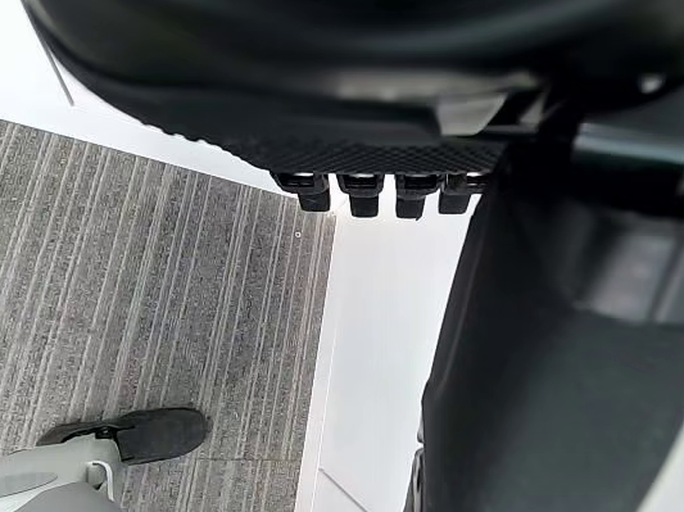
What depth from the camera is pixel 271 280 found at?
0.677 metres

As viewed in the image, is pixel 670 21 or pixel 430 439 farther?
pixel 430 439

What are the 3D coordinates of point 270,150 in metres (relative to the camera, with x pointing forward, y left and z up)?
(0.072, 0.013, 0.019)

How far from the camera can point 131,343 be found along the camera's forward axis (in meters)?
0.595

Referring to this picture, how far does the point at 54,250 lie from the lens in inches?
23.31

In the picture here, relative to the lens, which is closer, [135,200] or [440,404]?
[440,404]

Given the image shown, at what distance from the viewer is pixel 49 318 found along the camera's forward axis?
573 mm

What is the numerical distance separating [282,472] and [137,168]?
1.759 ft

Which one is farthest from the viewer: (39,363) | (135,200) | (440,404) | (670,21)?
(135,200)

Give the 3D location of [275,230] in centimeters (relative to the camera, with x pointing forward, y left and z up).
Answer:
(69.7, 11.5, 4.5)

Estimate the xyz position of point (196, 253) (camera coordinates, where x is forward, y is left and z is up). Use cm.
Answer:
(64.8, 23.0, 0.4)

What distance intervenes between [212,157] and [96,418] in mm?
411

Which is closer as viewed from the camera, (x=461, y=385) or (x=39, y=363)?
(x=461, y=385)

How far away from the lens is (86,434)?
52.6cm

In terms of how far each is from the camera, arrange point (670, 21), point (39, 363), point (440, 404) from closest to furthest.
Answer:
point (670, 21)
point (440, 404)
point (39, 363)

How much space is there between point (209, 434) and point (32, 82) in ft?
1.702

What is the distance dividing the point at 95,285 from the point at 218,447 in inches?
11.84

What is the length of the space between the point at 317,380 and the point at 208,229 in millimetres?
308

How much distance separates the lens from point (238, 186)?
0.691 metres

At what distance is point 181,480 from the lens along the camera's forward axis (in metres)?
0.580

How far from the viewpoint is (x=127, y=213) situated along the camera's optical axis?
630mm

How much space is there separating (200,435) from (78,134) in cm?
48.0

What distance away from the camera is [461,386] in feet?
0.183
